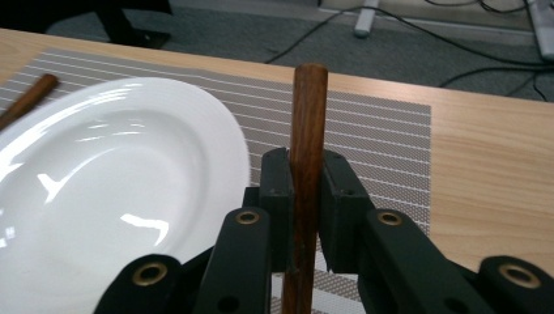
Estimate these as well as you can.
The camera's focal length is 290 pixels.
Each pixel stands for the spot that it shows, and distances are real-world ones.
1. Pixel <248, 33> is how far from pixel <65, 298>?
1.44 m.
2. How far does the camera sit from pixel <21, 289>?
0.17 m.
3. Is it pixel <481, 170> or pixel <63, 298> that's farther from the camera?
Pixel <481, 170>.
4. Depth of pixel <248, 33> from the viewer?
1.42 m.
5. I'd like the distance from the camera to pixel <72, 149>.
0.23 m.
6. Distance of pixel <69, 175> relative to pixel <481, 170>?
0.31 m.
